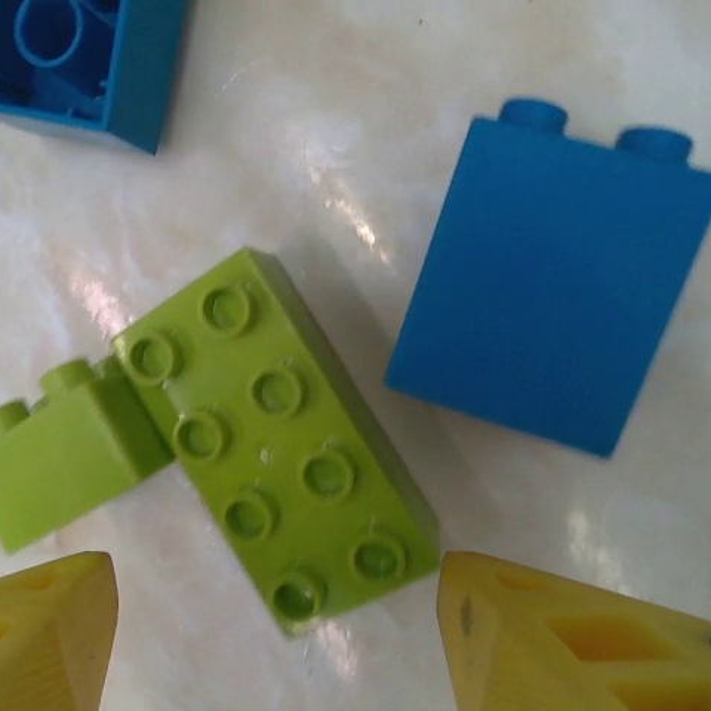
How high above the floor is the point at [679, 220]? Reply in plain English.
Relative to the floor, the height of the point at [679, 220] is 32 millimeters.
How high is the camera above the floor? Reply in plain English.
The camera is 114 millimeters above the floor.
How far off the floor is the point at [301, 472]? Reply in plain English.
The point at [301, 472] is 25 millimeters above the floor.
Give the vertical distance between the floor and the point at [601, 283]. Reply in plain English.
Measured up from the floor, the point at [601, 283] is at 32 millimeters.
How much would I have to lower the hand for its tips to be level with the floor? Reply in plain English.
The fingertips are 28 millimeters off the floor.
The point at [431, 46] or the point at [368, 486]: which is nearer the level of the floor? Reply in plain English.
The one that's lower is the point at [431, 46].
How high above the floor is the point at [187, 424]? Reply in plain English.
Relative to the floor, the height of the point at [187, 424] is 24 millimeters.
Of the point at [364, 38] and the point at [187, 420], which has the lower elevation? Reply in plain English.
The one that's lower is the point at [364, 38].
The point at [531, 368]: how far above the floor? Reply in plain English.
Relative to the floor, the height of the point at [531, 368] is 31 millimeters.
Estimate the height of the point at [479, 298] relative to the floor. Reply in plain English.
Relative to the floor, the height of the point at [479, 298] is 31 millimeters.
